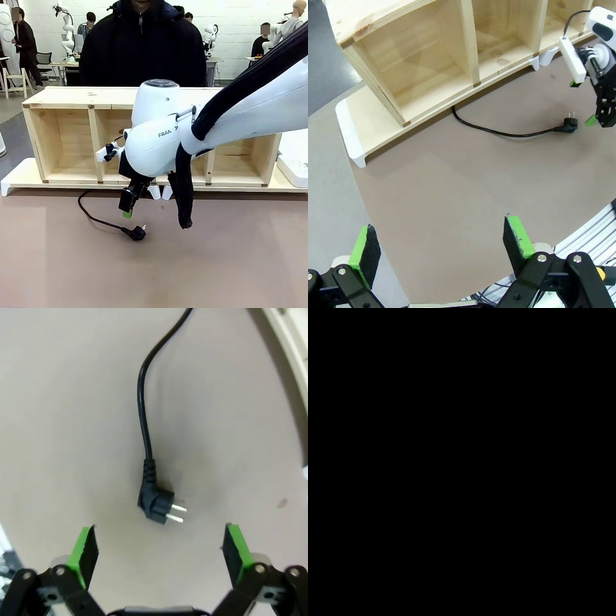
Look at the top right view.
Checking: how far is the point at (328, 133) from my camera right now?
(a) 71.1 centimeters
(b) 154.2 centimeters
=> (b) 154.2 centimeters
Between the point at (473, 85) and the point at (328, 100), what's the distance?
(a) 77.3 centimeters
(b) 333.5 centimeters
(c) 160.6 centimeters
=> (c) 160.6 centimeters
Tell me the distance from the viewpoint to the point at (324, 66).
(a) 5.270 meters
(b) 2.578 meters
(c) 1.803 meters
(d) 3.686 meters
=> (c) 1.803 meters
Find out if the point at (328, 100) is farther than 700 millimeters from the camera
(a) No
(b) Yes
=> (b) Yes
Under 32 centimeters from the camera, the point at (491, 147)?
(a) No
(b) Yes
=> (a) No
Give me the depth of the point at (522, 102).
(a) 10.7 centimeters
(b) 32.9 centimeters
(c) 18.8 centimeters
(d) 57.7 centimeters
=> (d) 57.7 centimeters
